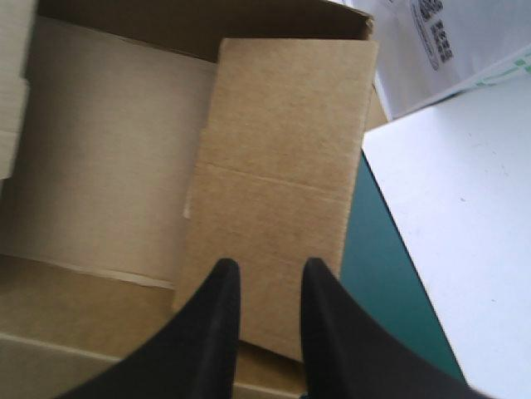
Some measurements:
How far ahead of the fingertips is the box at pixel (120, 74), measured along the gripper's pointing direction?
22 cm

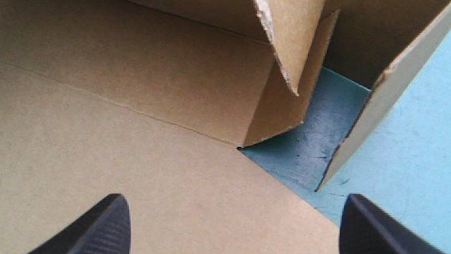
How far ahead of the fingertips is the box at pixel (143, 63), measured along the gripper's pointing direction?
23 cm

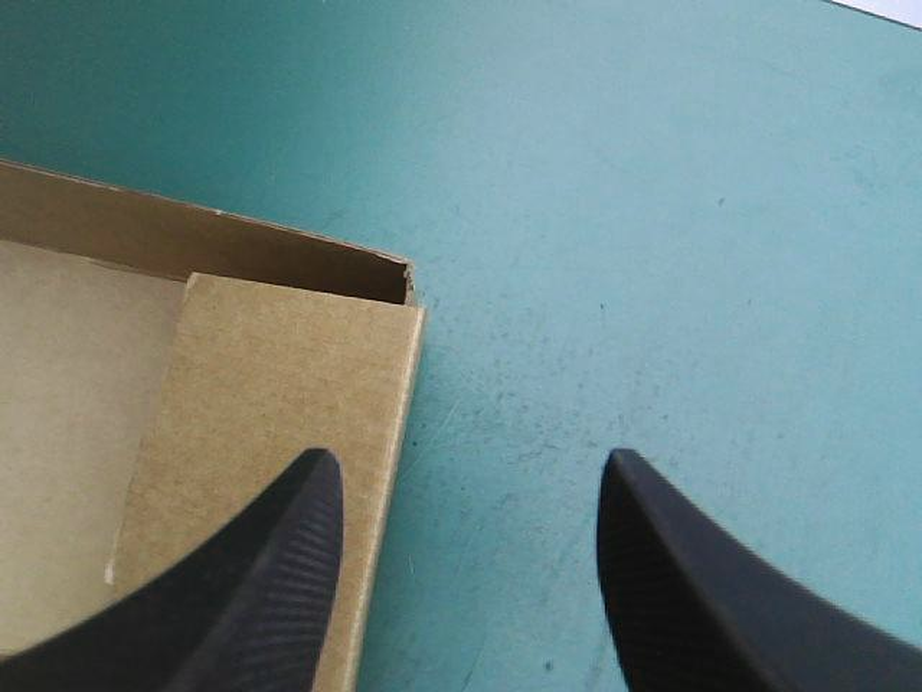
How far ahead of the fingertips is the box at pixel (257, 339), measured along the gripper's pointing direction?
11 cm

